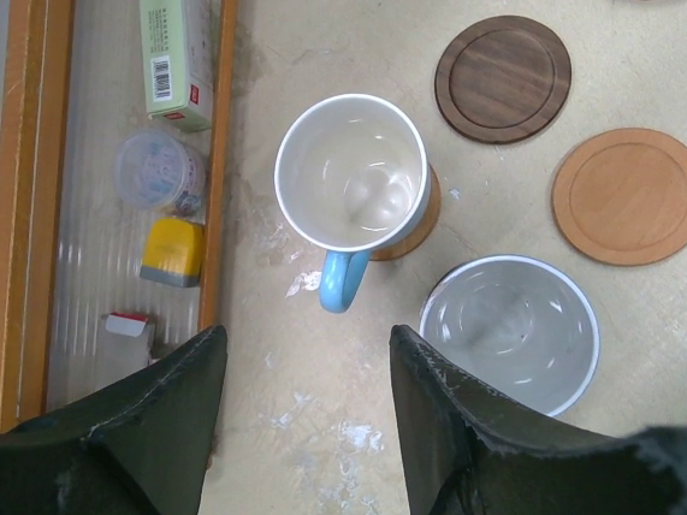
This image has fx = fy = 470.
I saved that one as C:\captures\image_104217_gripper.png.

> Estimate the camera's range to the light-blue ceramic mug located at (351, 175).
roughly 33.9cm
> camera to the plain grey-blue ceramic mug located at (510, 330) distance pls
roughly 31.5cm
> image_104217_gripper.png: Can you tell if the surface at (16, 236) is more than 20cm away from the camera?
yes
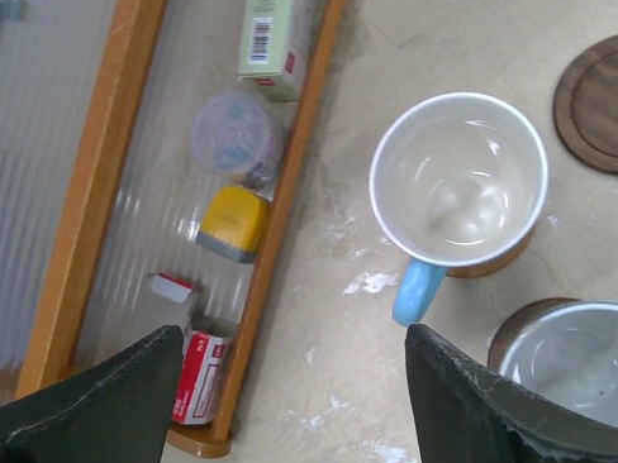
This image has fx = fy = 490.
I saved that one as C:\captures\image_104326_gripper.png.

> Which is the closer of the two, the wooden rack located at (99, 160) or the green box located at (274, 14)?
the wooden rack
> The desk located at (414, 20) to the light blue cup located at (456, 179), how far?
roughly 12.7cm
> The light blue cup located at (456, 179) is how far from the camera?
roughly 32.3cm
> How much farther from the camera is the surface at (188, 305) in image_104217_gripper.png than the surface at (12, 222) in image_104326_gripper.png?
11.1cm
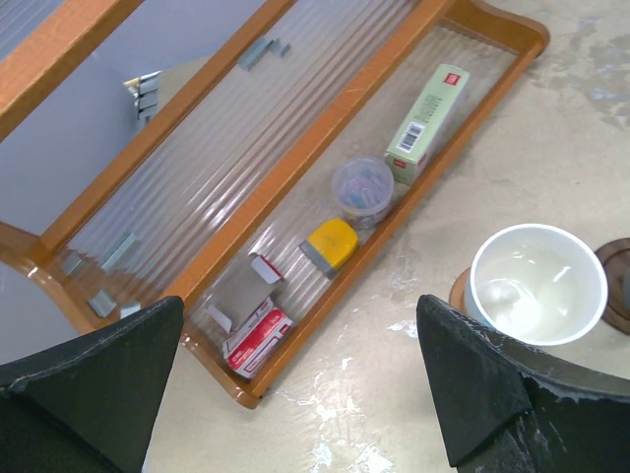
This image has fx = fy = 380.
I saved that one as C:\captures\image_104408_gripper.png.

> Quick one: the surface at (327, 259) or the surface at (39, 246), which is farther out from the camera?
the surface at (327, 259)
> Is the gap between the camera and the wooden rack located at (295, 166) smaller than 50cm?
yes
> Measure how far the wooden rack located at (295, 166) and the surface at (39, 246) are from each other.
roughly 20.8cm
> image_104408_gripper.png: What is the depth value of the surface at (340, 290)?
roughly 36.7cm
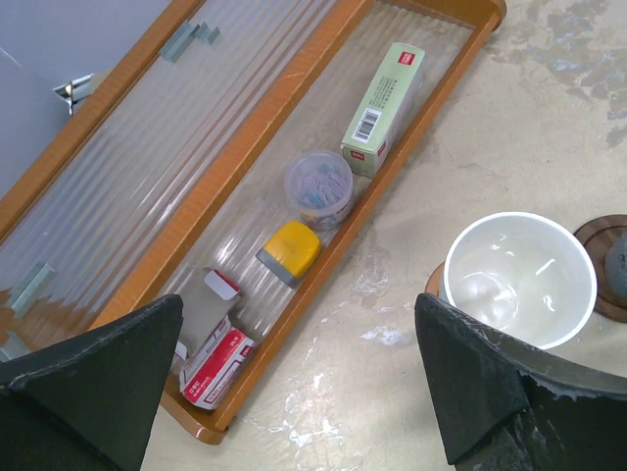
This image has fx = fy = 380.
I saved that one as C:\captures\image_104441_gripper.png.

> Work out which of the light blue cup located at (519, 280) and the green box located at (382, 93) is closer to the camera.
the light blue cup
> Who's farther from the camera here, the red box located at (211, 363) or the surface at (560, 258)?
the red box located at (211, 363)
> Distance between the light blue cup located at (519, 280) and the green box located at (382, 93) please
roughly 19.4cm
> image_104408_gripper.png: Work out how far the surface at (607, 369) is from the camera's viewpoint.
roughly 31.6cm
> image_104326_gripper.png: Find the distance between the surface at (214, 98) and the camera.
roughly 35.0cm
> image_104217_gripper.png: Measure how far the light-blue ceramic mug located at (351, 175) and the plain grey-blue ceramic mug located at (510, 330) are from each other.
roughly 15.3cm
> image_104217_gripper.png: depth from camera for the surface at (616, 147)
roughly 30.7cm
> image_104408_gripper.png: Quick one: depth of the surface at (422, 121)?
roughly 37.2cm
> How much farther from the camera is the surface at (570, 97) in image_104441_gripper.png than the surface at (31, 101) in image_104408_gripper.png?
20.4cm
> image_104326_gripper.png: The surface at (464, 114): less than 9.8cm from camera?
no
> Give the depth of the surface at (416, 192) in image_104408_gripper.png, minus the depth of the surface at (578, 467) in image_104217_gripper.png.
33.6cm
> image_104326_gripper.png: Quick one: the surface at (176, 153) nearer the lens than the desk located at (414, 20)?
no
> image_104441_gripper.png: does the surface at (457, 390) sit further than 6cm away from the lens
yes
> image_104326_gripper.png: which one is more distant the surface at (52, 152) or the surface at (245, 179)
the surface at (245, 179)
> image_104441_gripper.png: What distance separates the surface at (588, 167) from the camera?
roughly 33.9cm
